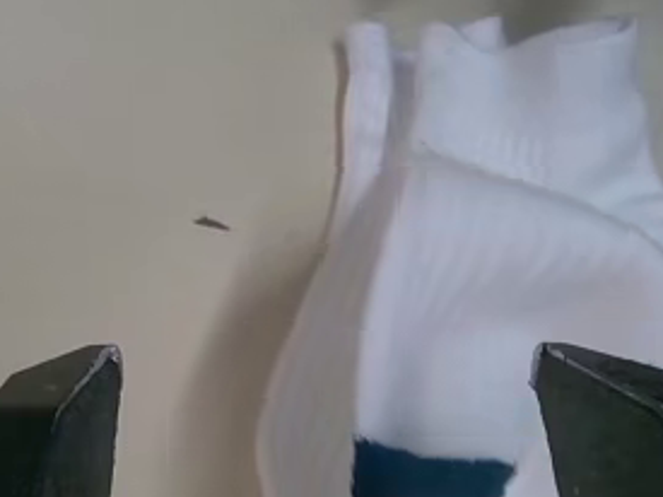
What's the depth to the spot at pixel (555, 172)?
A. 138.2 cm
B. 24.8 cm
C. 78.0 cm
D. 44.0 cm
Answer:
B.
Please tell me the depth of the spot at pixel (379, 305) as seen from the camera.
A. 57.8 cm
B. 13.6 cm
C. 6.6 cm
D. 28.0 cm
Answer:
B.
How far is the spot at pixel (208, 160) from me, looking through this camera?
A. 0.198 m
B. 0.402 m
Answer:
A.
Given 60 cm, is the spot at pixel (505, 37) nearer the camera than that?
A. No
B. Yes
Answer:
B.
